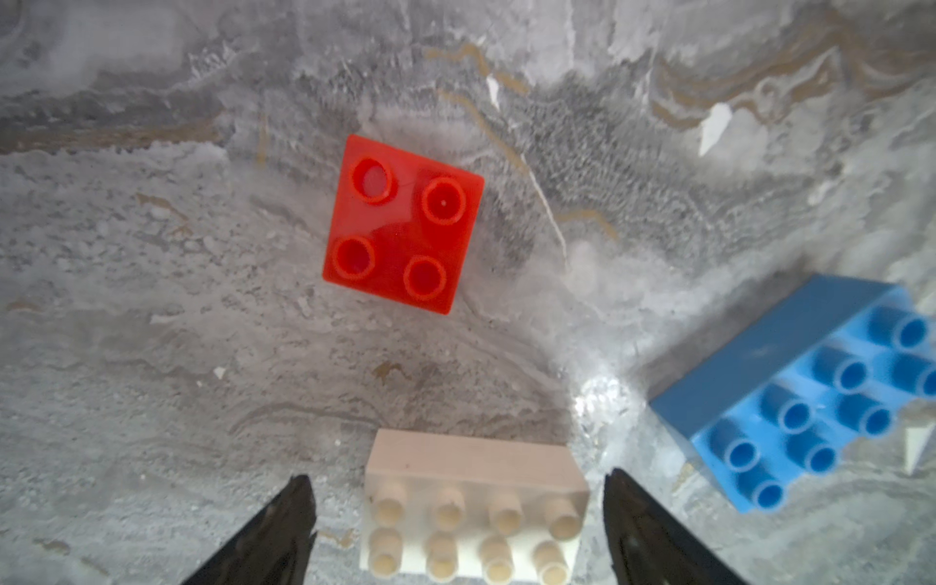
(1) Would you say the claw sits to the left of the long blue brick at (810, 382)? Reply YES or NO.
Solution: YES
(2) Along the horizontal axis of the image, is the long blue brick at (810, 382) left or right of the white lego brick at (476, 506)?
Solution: right
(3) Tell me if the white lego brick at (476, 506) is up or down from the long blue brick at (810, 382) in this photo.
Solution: down
